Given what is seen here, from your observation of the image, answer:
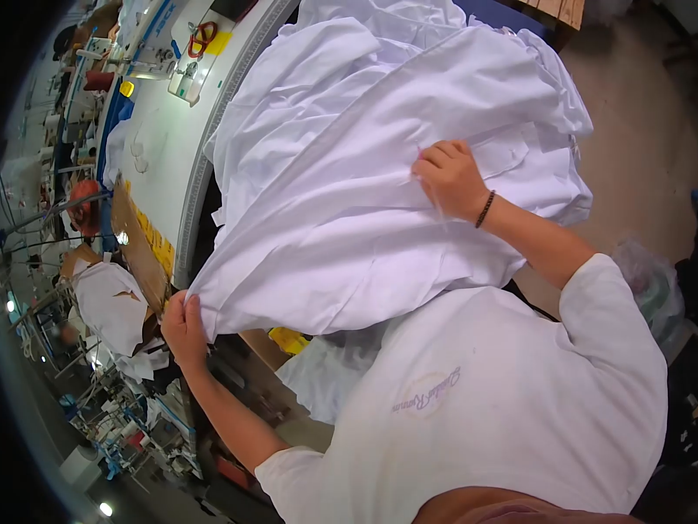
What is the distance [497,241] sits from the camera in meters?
0.361

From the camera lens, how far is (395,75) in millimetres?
305

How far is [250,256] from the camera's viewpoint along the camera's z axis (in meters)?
0.319

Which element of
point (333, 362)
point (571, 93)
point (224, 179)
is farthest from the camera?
point (333, 362)

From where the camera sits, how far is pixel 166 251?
66.6cm

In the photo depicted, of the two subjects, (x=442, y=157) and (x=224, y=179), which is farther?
(x=224, y=179)

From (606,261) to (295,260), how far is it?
1.237ft

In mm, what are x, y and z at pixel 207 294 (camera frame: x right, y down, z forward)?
(-189, 42, 319)

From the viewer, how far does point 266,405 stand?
6.210 feet

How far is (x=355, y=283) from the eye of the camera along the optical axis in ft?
1.145

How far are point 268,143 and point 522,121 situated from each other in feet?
1.342

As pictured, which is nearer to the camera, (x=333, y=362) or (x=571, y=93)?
(x=571, y=93)

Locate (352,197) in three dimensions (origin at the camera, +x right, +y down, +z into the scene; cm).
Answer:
(0.3, -8.0, 33.2)

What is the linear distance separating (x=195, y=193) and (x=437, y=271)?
580 mm

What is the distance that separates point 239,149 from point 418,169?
325mm

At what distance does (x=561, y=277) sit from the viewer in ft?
0.859

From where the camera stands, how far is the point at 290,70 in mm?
351

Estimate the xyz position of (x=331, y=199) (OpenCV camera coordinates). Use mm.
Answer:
(-23, -77, 327)

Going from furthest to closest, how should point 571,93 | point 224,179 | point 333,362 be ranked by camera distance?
point 333,362 > point 224,179 > point 571,93

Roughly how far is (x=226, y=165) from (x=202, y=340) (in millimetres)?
316

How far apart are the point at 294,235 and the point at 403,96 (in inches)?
9.45

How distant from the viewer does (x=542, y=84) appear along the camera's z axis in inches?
10.14
